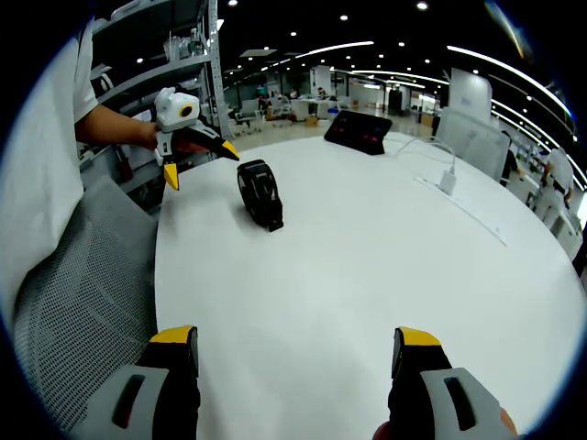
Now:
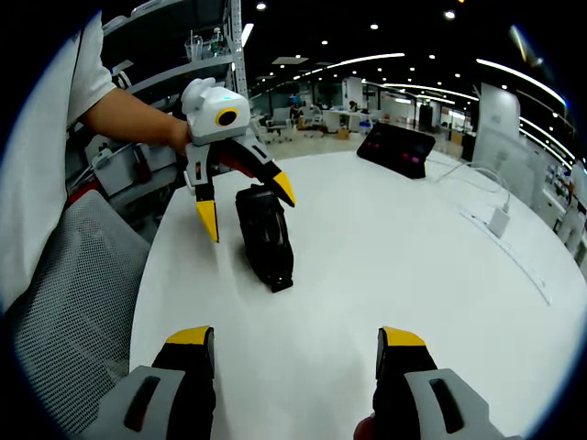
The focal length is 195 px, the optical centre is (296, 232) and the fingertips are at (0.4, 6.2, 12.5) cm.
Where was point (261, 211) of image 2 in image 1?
[257, 174]
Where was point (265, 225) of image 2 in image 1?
[264, 182]
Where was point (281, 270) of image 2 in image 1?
[274, 215]
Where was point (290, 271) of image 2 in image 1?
[281, 216]
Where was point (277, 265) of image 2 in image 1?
[272, 210]
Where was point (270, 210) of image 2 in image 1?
[265, 173]
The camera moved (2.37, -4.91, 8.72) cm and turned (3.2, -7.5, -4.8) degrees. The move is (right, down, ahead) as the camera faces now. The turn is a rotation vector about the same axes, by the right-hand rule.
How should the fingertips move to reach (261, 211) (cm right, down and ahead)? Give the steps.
Same point in image 1: (257, 174)
Lens distortion: too large to triangulate
Estimated depth ≈ 18.6 cm
Right of the camera = (x - centre x) * depth / focal length = (261 - 296) * 18.6 / 195 = -3.3 cm
Down from the camera = (y - centre y) * depth / focal length = (211 - 232) * 18.6 / 195 = -2.0 cm
Offset = (right, down, depth) - fingertips = (-3.3, -2.0, 18.6) - (0.4, 6.2, 12.5) = (-3.7, -8.2, 6.1) cm
Between the fingers? no
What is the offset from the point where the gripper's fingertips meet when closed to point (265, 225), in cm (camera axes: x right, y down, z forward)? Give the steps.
Same point in image 1: (264, 182)
Lens distortion: small
Corrected for the turn = (264, 182) rotated by (-3.2, 7.5, 4.8) degrees = (294, 193)
Shift in y = 193 - 225 = -32 px
Pixels from centre = 193 - 232 = -39 px
Depth = (focal length * move down - pixels from centre * move ahead) / shift = (195 * (-4.91) - (-39) * 8.72) / (-32) = (-957.45 - (-340.08)) / (-32) = -617.37 / (-32) = 19.3 cm
Right of the camera = (x - centre x) * depth / focal length = (265 - 296) * 19.3 / 195 = -3.1 cm
Down from the camera = (y - centre y) * depth / focal length = (225 - 232) * 19.3 / 195 = -0.7 cm
Offset = (right, down, depth) - fingertips = (-3.1, -0.7, 19.3) - (0.4, 6.2, 12.5) = (-3.5, -6.9, 6.8) cm
Between the fingers? no
